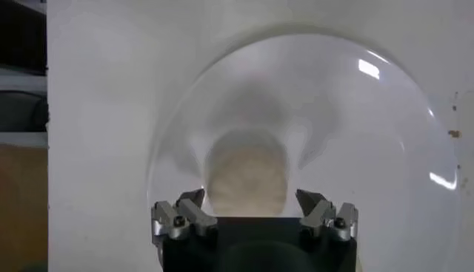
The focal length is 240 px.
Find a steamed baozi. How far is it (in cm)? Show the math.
Pixel: (246, 179)
Edge pixels: (208, 181), (286, 181)
Apparent size = 286 - 208 = 78 px
Real size ~ 8.2 cm
Depth = focal length * real size / apparent size = 240 * 8.2 / 78 = 25.2 cm
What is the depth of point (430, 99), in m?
0.273
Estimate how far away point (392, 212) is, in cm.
26.9
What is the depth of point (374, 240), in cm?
26.8
